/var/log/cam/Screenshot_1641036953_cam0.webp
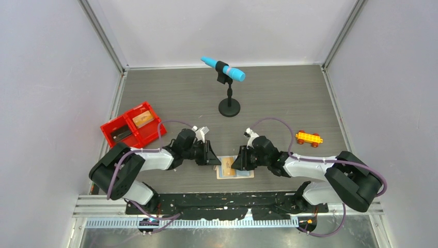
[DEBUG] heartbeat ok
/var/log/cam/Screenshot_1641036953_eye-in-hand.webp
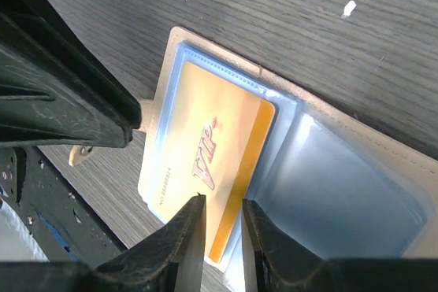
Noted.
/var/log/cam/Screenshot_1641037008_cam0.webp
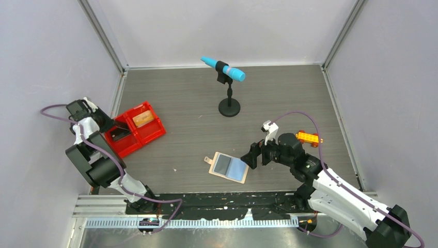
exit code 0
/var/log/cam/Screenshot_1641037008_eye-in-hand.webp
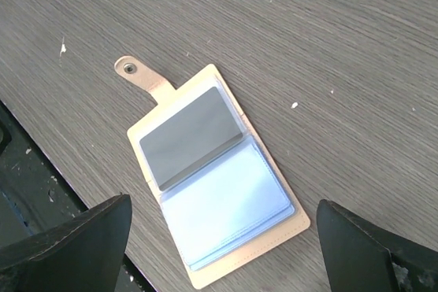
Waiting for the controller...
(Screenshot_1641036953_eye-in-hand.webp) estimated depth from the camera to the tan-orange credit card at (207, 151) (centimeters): 15.8
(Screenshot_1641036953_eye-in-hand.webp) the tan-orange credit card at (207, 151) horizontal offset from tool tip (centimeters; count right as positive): -0.6
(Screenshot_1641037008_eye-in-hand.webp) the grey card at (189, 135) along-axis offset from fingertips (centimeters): 11.9
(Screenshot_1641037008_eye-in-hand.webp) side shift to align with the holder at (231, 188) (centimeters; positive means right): 0.6
